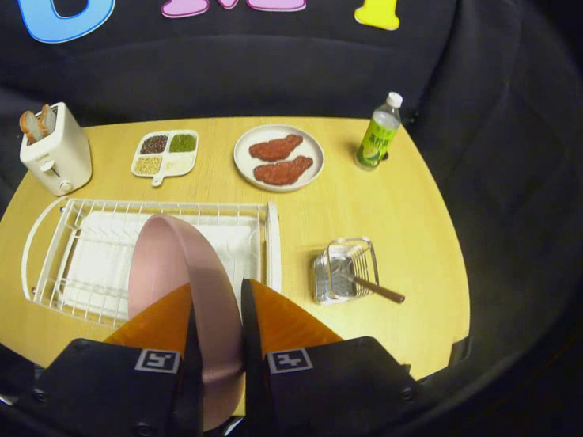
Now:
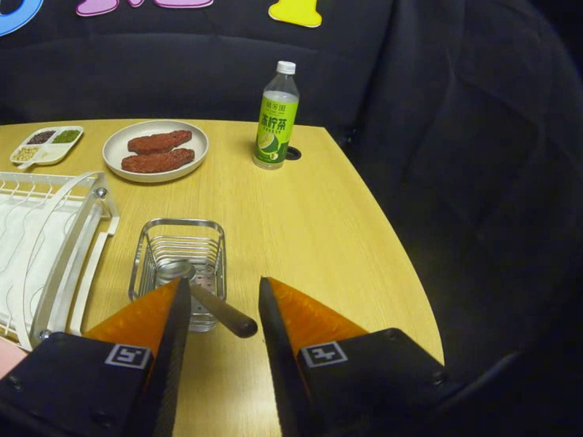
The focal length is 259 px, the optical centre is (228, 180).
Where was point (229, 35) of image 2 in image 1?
[320, 38]
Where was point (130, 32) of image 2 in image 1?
[222, 33]
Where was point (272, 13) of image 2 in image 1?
[358, 17]
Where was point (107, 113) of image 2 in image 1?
[204, 111]
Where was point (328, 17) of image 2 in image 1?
[404, 20]
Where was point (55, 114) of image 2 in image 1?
[150, 114]
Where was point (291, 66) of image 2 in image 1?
[398, 97]
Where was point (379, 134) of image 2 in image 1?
[438, 121]
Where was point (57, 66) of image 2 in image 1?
[146, 69]
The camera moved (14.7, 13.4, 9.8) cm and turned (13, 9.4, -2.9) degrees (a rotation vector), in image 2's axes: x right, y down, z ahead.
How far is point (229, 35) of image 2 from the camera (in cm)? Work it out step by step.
In image 1: (320, 38)
Lens distortion: too large to triangulate
Estimated depth ~ 52.3 cm
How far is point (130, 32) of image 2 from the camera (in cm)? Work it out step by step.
In image 1: (222, 33)
Lens distortion: too large to triangulate
Estimated depth ~ 47.9 cm
